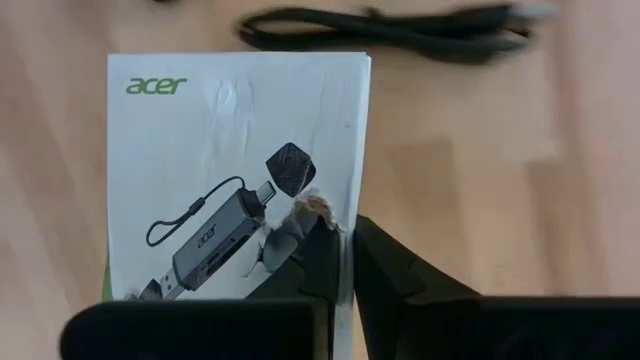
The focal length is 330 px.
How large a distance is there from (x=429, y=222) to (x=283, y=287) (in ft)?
0.340

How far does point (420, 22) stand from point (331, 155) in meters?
0.066

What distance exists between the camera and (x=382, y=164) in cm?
14.5

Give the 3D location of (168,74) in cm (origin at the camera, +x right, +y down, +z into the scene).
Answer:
(-5.1, -3.6, 11.1)

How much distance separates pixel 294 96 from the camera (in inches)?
4.12

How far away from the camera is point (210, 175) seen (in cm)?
11.0

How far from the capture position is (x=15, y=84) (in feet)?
0.489

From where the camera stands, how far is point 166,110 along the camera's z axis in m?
0.112

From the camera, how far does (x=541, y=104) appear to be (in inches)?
5.36

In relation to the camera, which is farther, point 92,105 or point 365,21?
point 92,105

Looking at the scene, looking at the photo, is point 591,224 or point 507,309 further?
point 591,224

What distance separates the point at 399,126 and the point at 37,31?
6.52 inches

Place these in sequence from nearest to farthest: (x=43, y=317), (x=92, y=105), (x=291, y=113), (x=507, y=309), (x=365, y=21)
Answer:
(x=507, y=309) → (x=291, y=113) → (x=365, y=21) → (x=92, y=105) → (x=43, y=317)

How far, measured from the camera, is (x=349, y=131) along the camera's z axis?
0.102 meters

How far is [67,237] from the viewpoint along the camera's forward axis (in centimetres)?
16.2

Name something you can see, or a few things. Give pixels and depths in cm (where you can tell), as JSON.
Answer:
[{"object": "black cable", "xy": [401, 29]}, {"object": "white printed card", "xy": [216, 150], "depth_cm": 11.0}]

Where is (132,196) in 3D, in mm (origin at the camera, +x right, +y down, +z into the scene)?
(-66, 6, 115)

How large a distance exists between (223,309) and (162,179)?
0.297 ft
